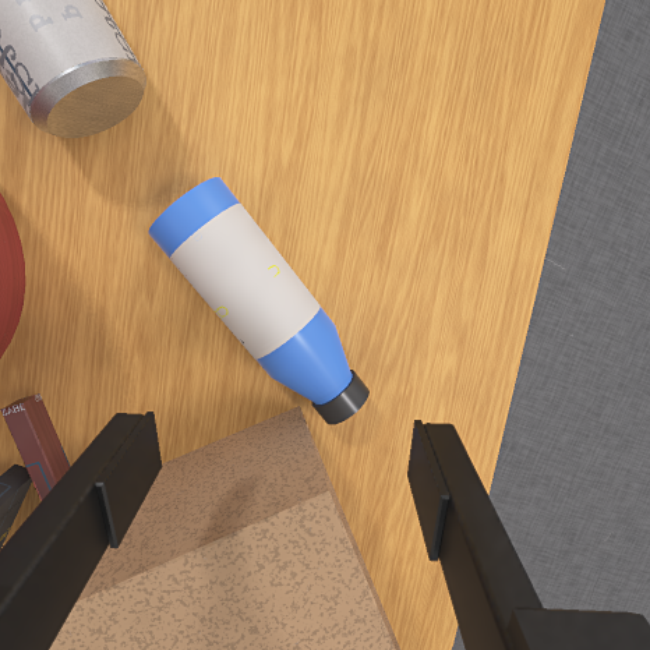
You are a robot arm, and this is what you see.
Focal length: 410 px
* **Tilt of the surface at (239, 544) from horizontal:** 0 deg
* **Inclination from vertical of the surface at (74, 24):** 62 deg
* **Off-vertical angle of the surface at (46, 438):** 1 deg
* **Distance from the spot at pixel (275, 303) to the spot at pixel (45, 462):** 147 mm
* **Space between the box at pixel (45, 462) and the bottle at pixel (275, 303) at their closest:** 104 mm
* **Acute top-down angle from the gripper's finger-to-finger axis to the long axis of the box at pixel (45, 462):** 73 deg
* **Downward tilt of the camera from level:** 77 deg
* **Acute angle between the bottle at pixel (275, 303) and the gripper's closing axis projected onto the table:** 51 deg
